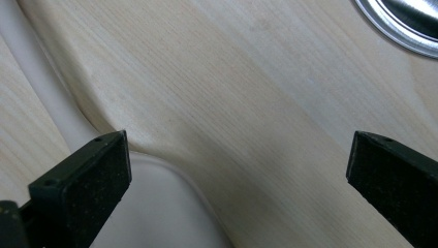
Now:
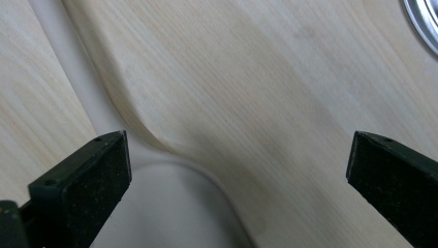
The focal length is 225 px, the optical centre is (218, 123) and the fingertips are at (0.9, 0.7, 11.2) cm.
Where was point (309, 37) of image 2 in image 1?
[264, 29]
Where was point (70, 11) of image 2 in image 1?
[34, 24]
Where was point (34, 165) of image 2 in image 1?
[7, 177]
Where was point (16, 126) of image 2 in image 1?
out of view
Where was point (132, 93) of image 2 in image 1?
[100, 98]
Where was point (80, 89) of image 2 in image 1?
[47, 98]
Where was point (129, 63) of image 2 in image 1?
[95, 69]
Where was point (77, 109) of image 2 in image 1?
[47, 117]
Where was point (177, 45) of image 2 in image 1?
[139, 48]
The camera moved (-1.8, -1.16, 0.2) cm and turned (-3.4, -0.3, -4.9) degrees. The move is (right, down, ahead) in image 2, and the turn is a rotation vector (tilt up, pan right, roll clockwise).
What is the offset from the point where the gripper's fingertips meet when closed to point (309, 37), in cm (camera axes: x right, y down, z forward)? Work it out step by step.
In image 1: (264, 29)
Lens distortion: small
Corrected for the turn = (264, 29) rotated by (3.4, 0.3, 4.9) degrees = (275, 17)
Shift in x = 275 - 309 = -34 px
Pixels from centre = 275 - 218 = 57 px
Depth = (focal length × move right - pixels from centre × move ahead) / shift = (225 × (-1.8) - 57 × 0.2) / (-34) = (-405 - 11.4) / (-34) = -416.4 / (-34) = 12.2 cm
Right of the camera = (x - centre x) × depth / focal length = (309 - 218) × 12.2 / 225 = 4.9 cm
Down from the camera = (y - centre y) × depth / focal length = (37 - 123) × 12.2 / 225 = -4.7 cm
From the fingertips = (right, down, depth) - fingertips = (4.9, -4.7, 12.2) - (0.9, 0.7, 11.2) = (4.0, -5.4, 1.0) cm
Between the fingers? no
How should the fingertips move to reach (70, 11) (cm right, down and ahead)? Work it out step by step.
In image 1: (34, 24)
Lens distortion: small
Corrected for the turn = (34, 24) rotated by (3.4, 0.3, 4.9) degrees = (40, -8)
Shift in x = 40 - 70 = -30 px
Pixels from centre = 40 - 218 = -178 px
Depth = (focal length × move right - pixels from centre × move ahead) / shift = (225 × (-1.8) - (-178) × 0.2) / (-30) = (-405 - (-35.6)) / (-30) = -369.4 / (-30) = 12.3 cm
Right of the camera = (x - centre x) × depth / focal length = (70 - 218) × 12.3 / 225 = -8.1 cm
Down from the camera = (y - centre y) × depth / focal length = (11 - 123) × 12.3 / 225 = -6.1 cm
From the fingertips = (right, down, depth) - fingertips = (-8.1, -6.1, 12.3) - (0.9, 0.7, 11.2) = (-9.0, -6.8, 1.1) cm
Between the fingers? no
